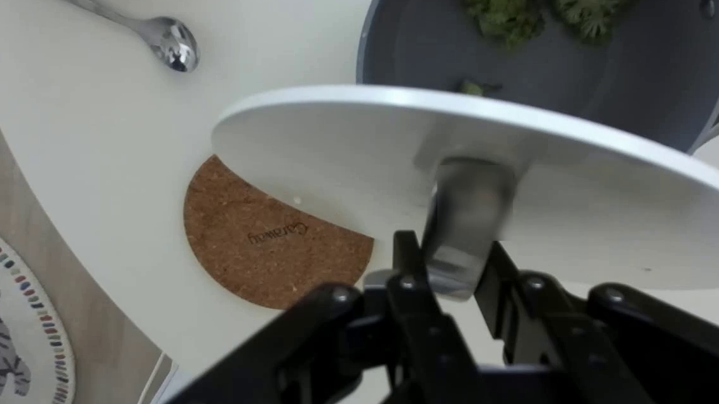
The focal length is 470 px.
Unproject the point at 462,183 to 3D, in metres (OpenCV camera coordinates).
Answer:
(0.030, -0.005, 0.137)

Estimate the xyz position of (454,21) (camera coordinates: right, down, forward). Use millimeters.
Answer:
(70, -133, 347)

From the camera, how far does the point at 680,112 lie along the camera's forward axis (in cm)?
27.9

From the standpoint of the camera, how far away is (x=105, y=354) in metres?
1.60

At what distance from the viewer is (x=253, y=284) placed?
0.47m

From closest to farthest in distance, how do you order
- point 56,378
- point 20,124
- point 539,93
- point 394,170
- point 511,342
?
point 511,342
point 394,170
point 539,93
point 20,124
point 56,378

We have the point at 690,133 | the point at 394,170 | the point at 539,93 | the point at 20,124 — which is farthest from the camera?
the point at 20,124

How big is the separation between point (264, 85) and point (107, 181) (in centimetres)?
18.8

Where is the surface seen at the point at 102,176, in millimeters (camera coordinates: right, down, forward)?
(-245, -24, 444)

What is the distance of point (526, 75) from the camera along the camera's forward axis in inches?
14.09

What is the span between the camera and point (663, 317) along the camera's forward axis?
110mm

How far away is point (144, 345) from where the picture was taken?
1569 millimetres

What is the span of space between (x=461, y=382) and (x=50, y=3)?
447mm

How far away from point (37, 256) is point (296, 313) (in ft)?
5.56

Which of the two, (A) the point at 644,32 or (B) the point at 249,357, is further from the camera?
(A) the point at 644,32

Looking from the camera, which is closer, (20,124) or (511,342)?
(511,342)

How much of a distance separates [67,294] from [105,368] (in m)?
0.32

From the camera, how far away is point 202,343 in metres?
0.52

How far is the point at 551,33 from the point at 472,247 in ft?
0.86

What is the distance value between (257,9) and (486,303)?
0.31 metres

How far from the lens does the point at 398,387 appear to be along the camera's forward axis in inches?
3.61

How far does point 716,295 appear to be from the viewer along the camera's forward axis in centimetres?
43.7

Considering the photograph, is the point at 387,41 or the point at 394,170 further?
the point at 387,41
